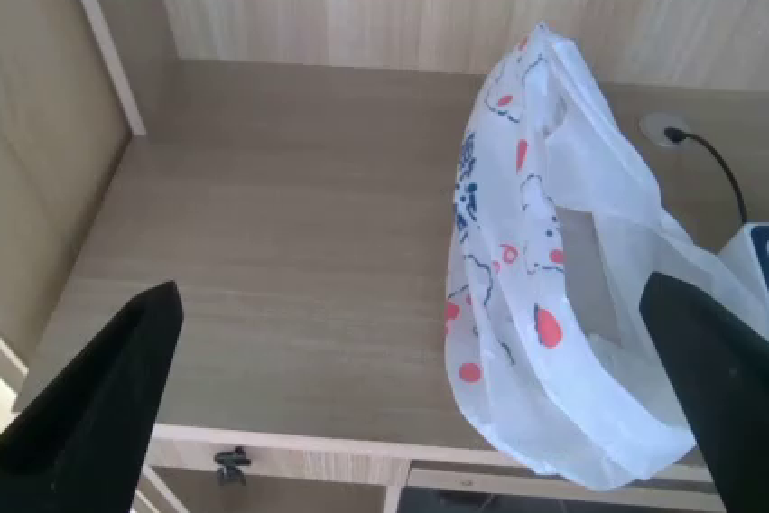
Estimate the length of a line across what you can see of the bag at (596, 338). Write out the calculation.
Real size ≈ 27.4 cm
Opposite edges: (461, 149), (681, 456)
Apparent size = sqrt((681 - 461)^2 + (456 - 149)^2) = 378 px
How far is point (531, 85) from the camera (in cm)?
43.8
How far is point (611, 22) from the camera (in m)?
0.61
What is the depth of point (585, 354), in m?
0.35
